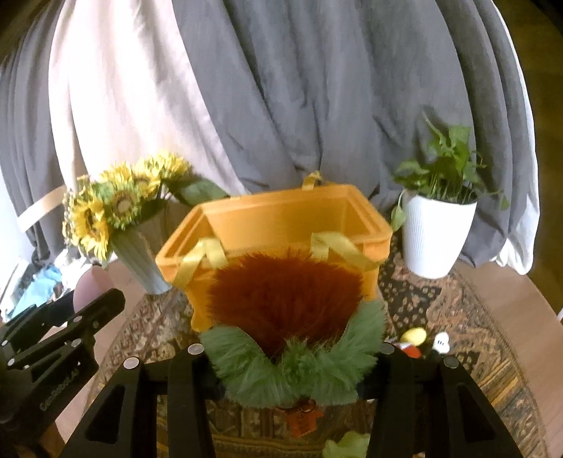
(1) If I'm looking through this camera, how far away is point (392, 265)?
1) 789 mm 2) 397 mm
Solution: 2) 397 mm
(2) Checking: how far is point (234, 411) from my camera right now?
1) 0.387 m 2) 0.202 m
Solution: 2) 0.202 m
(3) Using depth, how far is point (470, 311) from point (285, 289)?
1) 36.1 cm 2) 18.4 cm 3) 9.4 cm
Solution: 1) 36.1 cm
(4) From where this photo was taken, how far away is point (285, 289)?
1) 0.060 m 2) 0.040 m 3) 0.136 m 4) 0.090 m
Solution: 4) 0.090 m
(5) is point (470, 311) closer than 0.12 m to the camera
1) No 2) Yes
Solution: 1) No
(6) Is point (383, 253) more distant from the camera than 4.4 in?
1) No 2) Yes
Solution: 2) Yes
